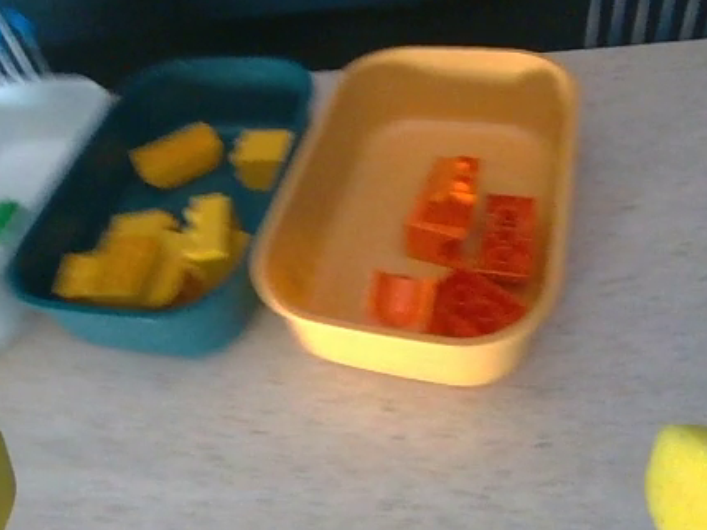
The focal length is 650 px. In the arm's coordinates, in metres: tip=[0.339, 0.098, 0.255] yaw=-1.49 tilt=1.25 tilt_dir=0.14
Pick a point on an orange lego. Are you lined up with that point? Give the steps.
Orange lego: pixel (440, 221)
Spot straight below the gripper: below the image
Offset right in the image ≈ 0.037 m
Offset up in the image ≈ 0.231 m
Image right, in the arm's axes = (cos(yaw), sin(yaw)) = (cos(-1.49), sin(-1.49)) = (0.081, -0.997)
Image up, in the arm's axes = (-sin(yaw), cos(yaw)) = (0.997, 0.081)
Move = offset right × image right + offset up × image up = 0.037 × (0.081, -0.997) + 0.231 × (0.997, 0.081) = (0.233, -0.018) m
Goal = tip + move = (0.339, 0.098) + (0.233, -0.018) = (0.572, 0.080) m
Distance to move = √(0.233² + (-0.018)²) = 0.234 m
Lined up (within 0.02 m)? 0.234 ≥ 0.02, so no
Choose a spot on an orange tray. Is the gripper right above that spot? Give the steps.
Orange tray: pixel (411, 106)
Spot straight below the gripper: below the image
Offset right in the image ≈ 0.032 m
Offset up in the image ≈ 0.371 m
Image right, in the arm's axes = (cos(yaw), sin(yaw)) = (cos(-1.49), sin(-1.49)) = (0.081, -0.997)
Image up, in the arm's axes = (-sin(yaw), cos(yaw)) = (0.997, 0.081)
Move = offset right × image right + offset up × image up = 0.032 × (0.081, -0.997) + 0.371 × (0.997, 0.081) = (0.372, -0.002) m
Goal = tip + move = (0.339, 0.098) + (0.372, -0.002) = (0.711, 0.096) m
Distance to move = √(0.372² + (-0.002)²) = 0.372 m
Lined up (within 0.02 m)? 0.372 ≥ 0.02, so no
